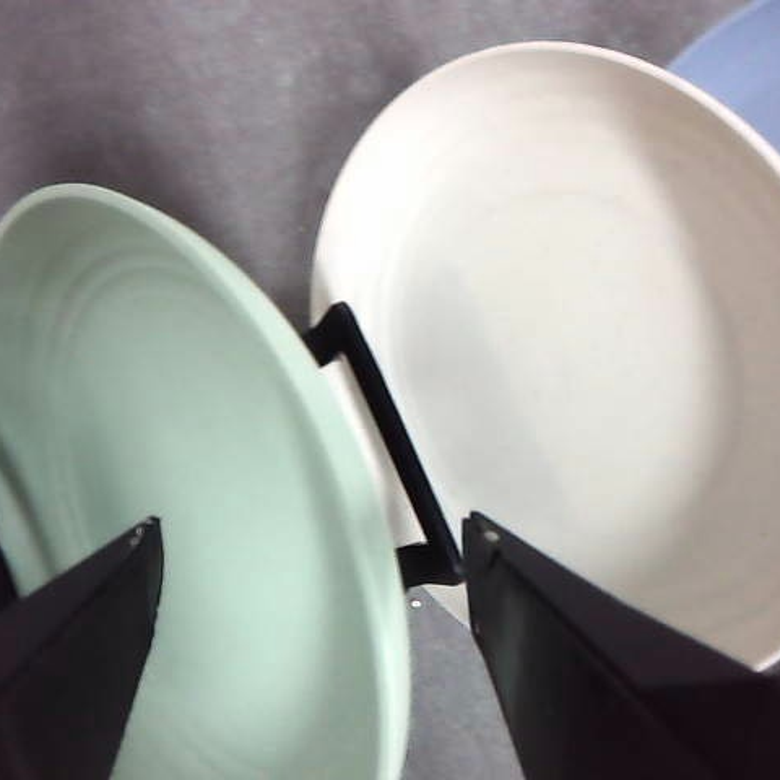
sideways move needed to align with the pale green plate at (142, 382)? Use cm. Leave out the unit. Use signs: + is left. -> +5.2
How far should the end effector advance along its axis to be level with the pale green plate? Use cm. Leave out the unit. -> 9.4
